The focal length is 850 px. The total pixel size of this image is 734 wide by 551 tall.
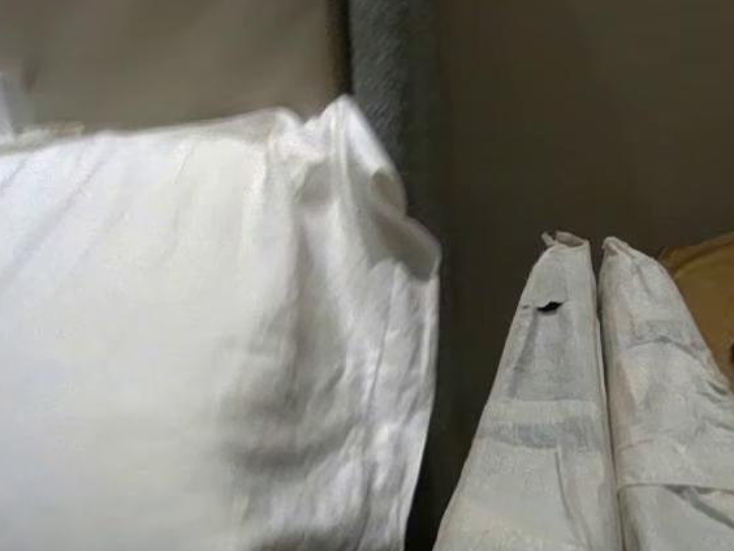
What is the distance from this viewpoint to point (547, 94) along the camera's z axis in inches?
30.39

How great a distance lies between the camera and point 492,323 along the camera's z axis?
873 millimetres

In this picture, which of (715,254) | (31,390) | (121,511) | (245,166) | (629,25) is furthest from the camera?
(629,25)

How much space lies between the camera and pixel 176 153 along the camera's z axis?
22.54 inches

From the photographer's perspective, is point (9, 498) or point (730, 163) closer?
point (9, 498)

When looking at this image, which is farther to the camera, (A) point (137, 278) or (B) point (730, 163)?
(B) point (730, 163)

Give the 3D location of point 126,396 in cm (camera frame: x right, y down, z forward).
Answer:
(-10.5, 5.5, 40.0)

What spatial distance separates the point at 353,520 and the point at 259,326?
0.108 meters

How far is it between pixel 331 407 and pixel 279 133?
0.734 feet

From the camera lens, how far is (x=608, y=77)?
2.483 feet

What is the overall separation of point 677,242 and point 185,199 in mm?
499

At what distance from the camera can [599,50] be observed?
2.457 ft

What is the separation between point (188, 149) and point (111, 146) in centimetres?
5.1

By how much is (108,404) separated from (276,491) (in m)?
0.083

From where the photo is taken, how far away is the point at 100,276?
18.65 inches

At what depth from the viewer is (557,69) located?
2.498ft

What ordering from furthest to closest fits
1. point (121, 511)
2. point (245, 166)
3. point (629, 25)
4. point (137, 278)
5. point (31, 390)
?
point (629, 25) → point (245, 166) → point (137, 278) → point (31, 390) → point (121, 511)

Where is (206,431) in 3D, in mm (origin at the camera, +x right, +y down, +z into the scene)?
(-68, 69, 383)

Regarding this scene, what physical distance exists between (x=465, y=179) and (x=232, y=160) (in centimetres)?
31.6

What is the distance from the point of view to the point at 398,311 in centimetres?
52.6

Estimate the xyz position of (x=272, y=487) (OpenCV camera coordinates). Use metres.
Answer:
(-0.041, 0.096, 0.387)

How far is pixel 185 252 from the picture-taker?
0.488 metres

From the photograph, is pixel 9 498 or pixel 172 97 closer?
pixel 9 498
